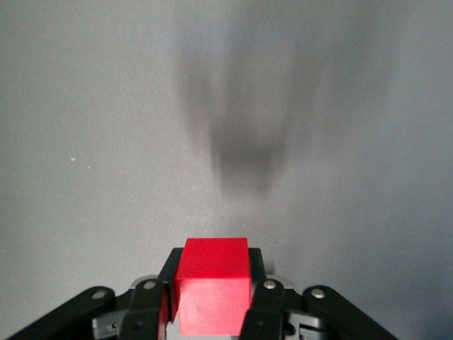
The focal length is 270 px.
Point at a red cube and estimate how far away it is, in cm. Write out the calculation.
Position in the image: (211, 295)
Edges: (175, 286), (251, 286)
Span in pixels = 251 - 175 = 76 px
Actual span: about 3.4 cm
Depth = focal length * actual span / span in pixels = 270 * 3.4 / 76 = 12.1 cm
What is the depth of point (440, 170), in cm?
20.6
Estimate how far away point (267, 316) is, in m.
0.089
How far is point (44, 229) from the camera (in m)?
0.235
